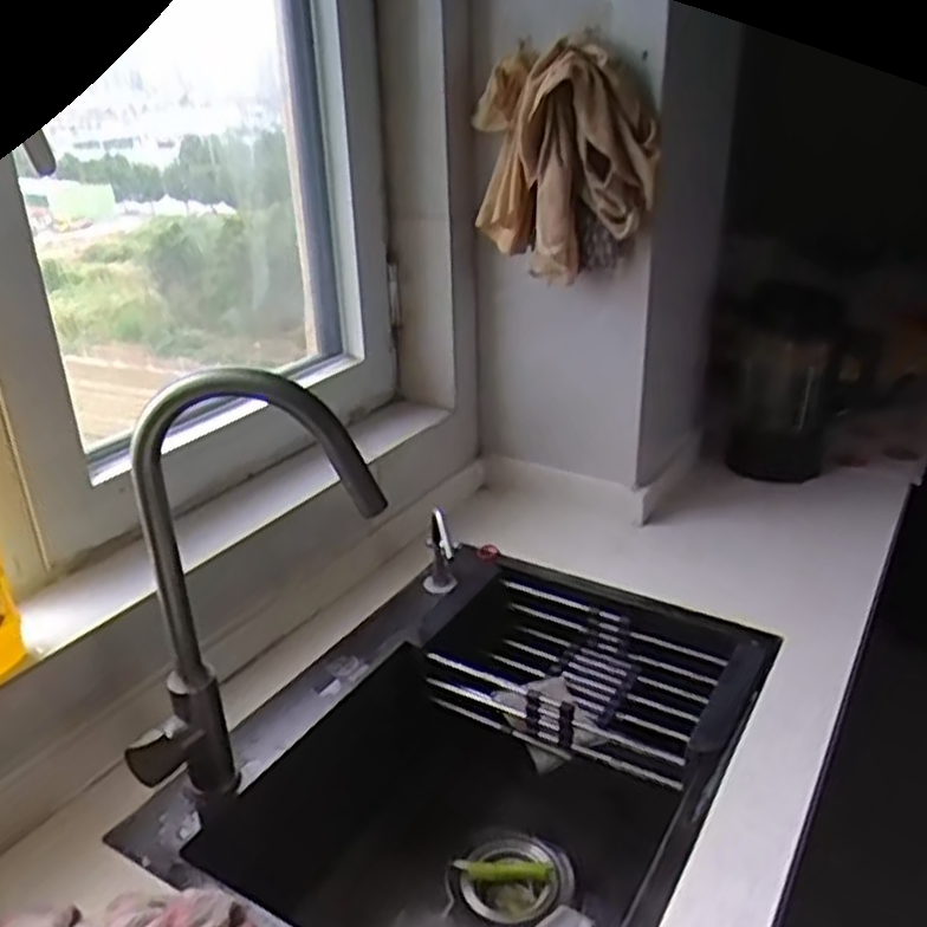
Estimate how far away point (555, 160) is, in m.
0.985
